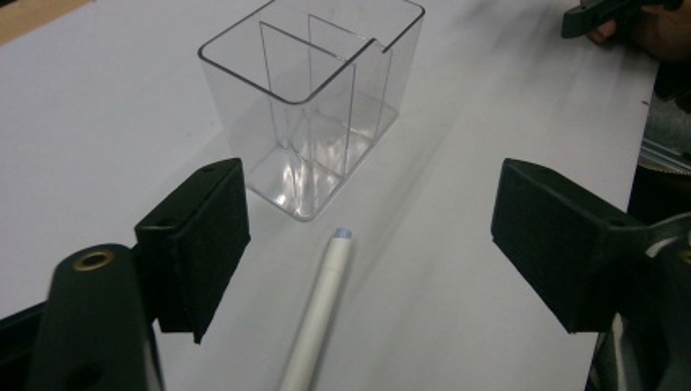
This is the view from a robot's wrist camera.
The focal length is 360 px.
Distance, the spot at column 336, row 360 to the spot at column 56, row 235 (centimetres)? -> Approximately 19.1 centimetres.
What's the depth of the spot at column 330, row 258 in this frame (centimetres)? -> Approximately 20.8 centimetres.
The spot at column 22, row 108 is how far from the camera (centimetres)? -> Approximately 27.9 centimetres.
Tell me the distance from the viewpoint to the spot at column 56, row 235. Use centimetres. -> Approximately 22.0 centimetres.
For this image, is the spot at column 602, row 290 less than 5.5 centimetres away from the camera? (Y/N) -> N.
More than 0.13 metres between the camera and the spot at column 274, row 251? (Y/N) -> Y.
